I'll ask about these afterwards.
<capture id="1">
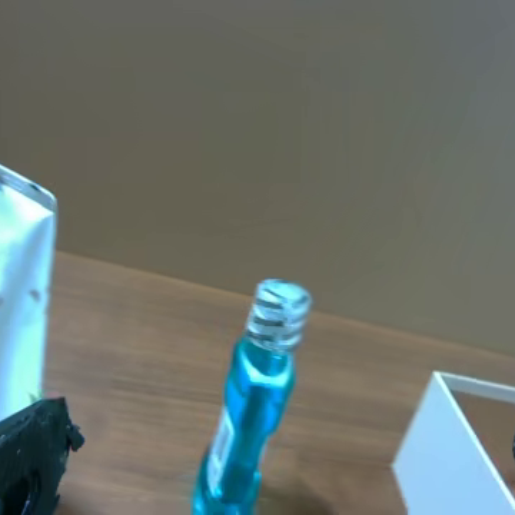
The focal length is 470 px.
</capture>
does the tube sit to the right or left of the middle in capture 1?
left

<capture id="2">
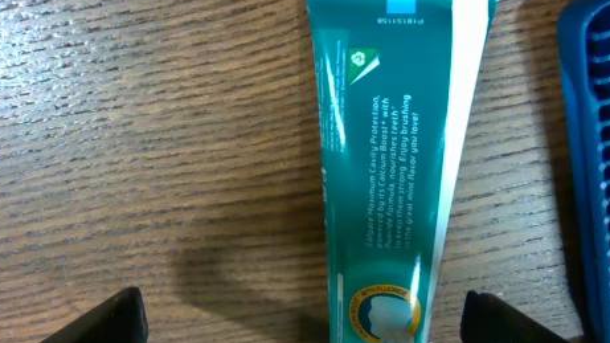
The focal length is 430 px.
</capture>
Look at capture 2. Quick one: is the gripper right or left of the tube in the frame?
left

